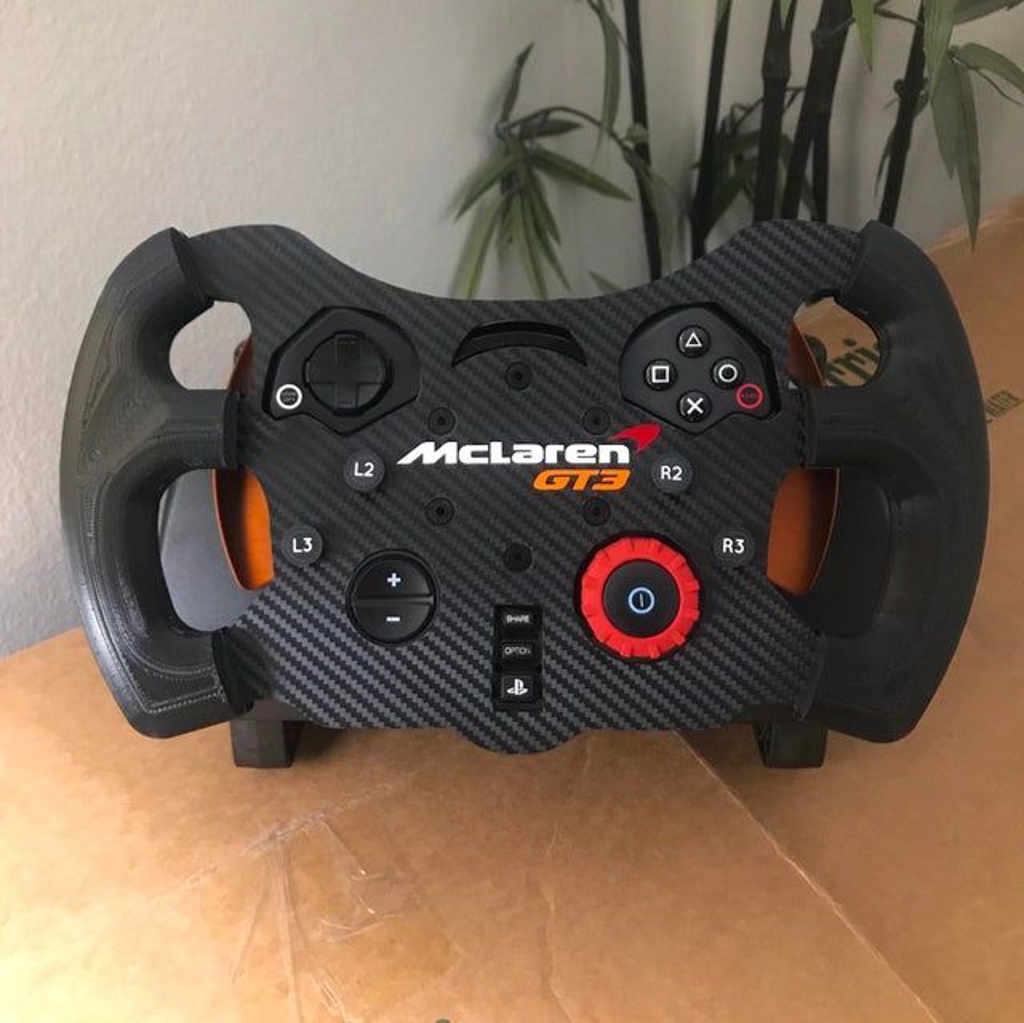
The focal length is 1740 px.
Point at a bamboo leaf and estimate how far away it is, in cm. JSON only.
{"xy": [968, 151], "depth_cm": 78.0}
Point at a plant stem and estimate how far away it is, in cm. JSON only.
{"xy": [904, 124], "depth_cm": 85.3}
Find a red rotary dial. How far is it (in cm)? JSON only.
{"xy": [639, 597], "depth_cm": 57.0}
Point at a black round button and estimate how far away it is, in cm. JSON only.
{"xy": [392, 597], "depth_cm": 57.6}
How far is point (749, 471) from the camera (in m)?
0.58
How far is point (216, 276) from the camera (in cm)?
59.2
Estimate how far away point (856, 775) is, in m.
0.63
